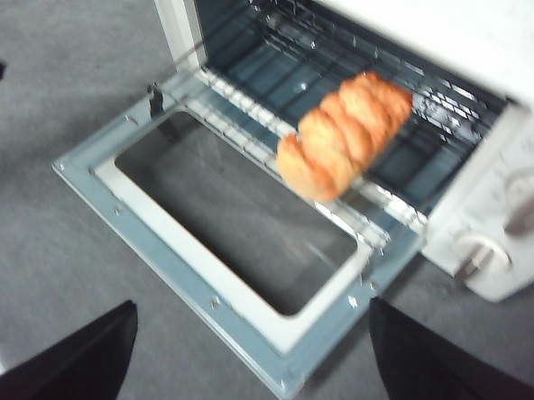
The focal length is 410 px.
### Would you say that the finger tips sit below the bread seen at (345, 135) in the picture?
yes

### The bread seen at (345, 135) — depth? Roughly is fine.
about 0.28 metres

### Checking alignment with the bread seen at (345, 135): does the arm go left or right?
right

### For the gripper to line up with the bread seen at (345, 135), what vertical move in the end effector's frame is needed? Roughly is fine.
0.02 metres up

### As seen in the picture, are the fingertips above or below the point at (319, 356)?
above

